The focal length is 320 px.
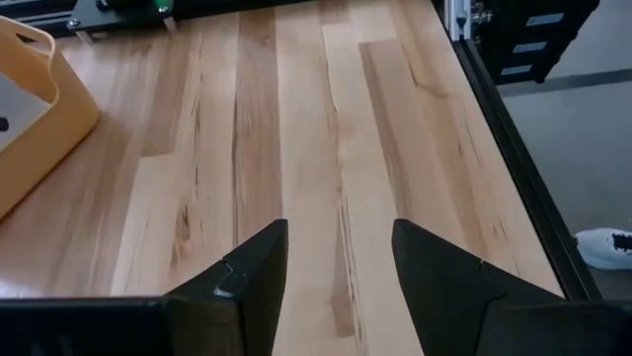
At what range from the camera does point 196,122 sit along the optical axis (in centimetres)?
30.7

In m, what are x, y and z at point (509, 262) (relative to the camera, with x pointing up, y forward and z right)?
(-0.056, 0.216, 0.130)

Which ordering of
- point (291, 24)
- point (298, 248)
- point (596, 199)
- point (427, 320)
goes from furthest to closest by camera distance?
point (596, 199) → point (291, 24) → point (298, 248) → point (427, 320)

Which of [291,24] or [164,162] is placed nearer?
[164,162]

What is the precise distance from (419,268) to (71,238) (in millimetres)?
287

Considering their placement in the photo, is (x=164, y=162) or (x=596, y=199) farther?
(x=596, y=199)

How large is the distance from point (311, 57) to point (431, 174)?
17.7 cm

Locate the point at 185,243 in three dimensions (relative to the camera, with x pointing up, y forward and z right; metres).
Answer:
(-0.049, 0.246, -0.103)

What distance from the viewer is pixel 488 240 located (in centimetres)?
22.4

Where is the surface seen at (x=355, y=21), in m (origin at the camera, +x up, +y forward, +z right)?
(0.179, 0.358, 0.042)

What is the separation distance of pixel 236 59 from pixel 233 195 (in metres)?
0.166

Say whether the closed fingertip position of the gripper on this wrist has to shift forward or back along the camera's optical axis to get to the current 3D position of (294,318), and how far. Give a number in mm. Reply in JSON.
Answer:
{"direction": "forward", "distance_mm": 102}

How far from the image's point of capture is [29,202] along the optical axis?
0.279m

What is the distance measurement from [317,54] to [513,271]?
264 millimetres

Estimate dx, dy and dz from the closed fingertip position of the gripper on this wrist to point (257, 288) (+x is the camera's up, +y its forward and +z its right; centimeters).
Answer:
(-0.5, -3.9, -2.4)

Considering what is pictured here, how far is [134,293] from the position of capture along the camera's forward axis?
0.231 m

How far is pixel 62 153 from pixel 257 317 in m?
0.319

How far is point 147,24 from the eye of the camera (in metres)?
0.378

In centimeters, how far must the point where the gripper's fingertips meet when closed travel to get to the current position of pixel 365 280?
12.3

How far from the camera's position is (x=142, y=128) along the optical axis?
0.310 metres

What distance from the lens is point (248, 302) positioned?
0.065m

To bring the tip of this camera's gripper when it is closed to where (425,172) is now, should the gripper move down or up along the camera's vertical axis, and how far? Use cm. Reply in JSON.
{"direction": "up", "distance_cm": 2.6}

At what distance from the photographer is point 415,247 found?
85 mm

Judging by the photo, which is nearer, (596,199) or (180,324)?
(180,324)

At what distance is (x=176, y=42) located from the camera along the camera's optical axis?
1.219ft

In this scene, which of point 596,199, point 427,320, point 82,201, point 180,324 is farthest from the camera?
point 596,199

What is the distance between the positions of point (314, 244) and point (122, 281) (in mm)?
145
